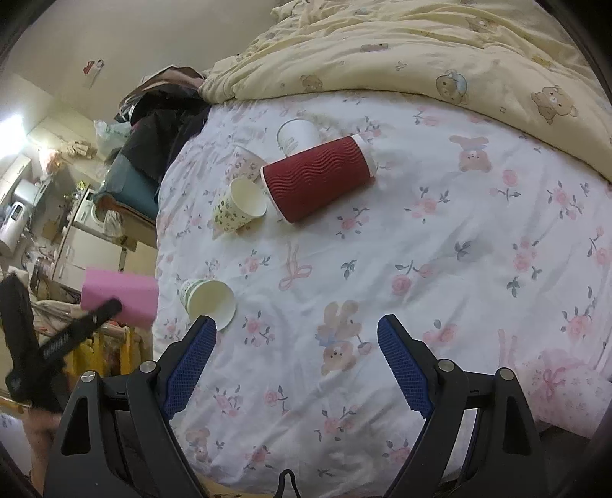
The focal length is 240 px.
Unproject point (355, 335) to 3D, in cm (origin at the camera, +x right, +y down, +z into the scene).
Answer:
(5.9, 7.9, 21.7)

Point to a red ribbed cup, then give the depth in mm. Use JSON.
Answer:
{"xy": [318, 178], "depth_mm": 255}

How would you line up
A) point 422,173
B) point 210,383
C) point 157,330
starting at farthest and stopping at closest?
1. point 157,330
2. point 210,383
3. point 422,173

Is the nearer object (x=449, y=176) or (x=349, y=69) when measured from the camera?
(x=449, y=176)

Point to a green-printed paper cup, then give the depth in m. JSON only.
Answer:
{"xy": [208, 300], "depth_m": 0.295}

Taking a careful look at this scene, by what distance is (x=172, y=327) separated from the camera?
37.6cm

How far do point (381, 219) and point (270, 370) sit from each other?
0.219m

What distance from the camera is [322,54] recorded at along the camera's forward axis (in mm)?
340

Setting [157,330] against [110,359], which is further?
[110,359]

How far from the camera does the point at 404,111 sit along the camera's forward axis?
0.270m

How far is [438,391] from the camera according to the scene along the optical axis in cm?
5.9

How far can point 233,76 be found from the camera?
22.44 inches

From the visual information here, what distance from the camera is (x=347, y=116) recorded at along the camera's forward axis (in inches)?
12.91

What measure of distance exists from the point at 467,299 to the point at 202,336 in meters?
0.209

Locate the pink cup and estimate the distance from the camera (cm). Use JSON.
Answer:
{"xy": [122, 296], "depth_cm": 20.2}

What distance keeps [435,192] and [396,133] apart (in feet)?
0.361

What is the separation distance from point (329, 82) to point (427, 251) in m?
0.359

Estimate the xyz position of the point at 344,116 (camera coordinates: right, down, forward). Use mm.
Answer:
(79, -225, 331)

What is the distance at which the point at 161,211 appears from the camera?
561mm

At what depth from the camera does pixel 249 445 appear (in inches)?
8.28

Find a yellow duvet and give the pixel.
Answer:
(420, 50)
